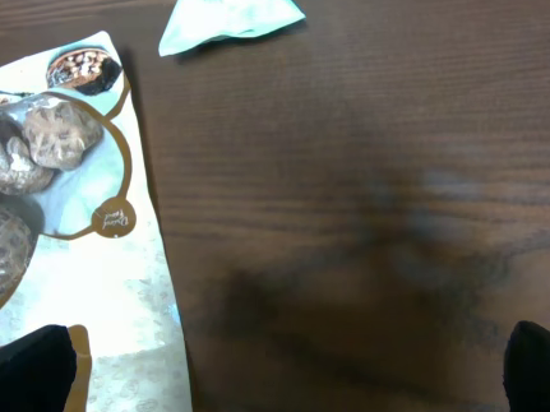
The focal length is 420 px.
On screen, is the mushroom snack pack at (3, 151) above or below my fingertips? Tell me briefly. The mushroom snack pack at (3, 151) appears above the fingertips in the 2D image.
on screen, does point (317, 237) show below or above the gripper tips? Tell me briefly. Point (317, 237) appears above the gripper tips in the photo.
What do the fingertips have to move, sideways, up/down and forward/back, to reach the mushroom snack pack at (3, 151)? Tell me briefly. The move is 13.8 centimetres left, 0.2 centimetres up and 13.4 centimetres forward.
